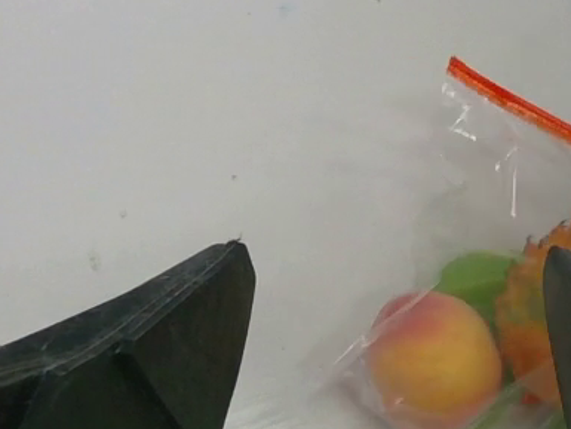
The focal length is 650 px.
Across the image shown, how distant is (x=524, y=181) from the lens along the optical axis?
0.497m

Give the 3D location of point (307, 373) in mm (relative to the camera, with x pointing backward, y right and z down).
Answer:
(-408, 15, 98)

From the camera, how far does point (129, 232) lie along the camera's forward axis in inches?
17.24

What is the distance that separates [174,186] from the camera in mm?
456

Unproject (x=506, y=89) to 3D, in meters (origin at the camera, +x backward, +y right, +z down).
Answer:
(-0.538, 0.194, -0.110)

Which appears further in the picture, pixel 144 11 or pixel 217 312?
pixel 144 11

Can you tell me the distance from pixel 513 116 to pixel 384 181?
5.59 inches

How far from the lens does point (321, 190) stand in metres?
0.469

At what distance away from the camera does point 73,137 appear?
46.5 cm

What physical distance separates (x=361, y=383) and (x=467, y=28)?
34.3 cm

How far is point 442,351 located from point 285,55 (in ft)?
0.930

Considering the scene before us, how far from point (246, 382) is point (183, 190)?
136 millimetres

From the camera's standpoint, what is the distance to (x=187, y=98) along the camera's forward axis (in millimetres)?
491

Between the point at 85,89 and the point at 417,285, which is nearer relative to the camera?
the point at 417,285

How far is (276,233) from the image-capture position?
0.450 meters

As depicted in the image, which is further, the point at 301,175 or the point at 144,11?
the point at 144,11

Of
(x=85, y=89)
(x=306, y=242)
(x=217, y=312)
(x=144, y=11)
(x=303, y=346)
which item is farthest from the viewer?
(x=144, y=11)

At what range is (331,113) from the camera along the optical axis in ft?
1.650

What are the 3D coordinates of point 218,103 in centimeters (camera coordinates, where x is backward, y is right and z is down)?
(-49.3, -4.7, -8.3)

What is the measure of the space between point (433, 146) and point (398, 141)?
1.18 inches

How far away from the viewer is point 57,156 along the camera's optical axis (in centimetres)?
45.7

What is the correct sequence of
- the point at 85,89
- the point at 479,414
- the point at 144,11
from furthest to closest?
the point at 144,11, the point at 85,89, the point at 479,414

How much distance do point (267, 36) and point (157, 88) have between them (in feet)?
0.329
